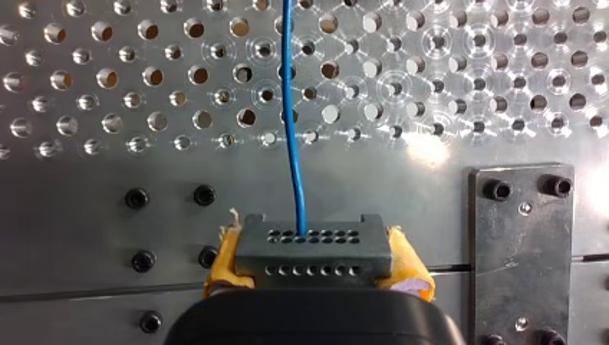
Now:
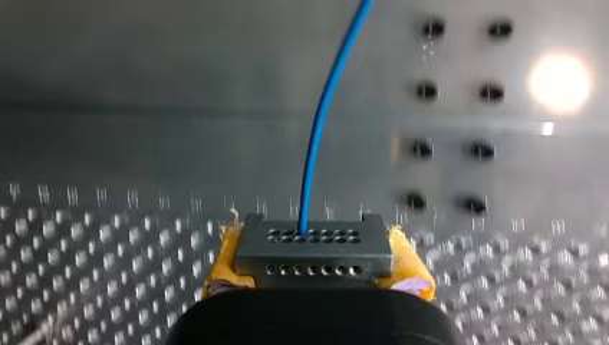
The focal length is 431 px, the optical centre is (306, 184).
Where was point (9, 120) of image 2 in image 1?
out of view
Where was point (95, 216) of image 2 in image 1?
out of view
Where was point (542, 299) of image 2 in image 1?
out of view
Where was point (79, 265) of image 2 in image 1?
out of view
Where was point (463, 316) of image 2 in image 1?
out of view
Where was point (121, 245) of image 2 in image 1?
out of view
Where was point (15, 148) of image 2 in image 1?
out of view
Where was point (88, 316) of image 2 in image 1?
out of view
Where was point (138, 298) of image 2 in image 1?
out of view
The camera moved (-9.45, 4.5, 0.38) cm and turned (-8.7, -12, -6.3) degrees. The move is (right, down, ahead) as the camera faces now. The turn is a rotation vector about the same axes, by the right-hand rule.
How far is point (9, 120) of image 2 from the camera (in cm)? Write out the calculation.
Match in image 1: out of view, so can't triangulate
Depth ≈ 25.9 cm
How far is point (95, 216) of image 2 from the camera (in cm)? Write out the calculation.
Match in image 1: out of view, so can't triangulate
Depth ≈ 26.9 cm
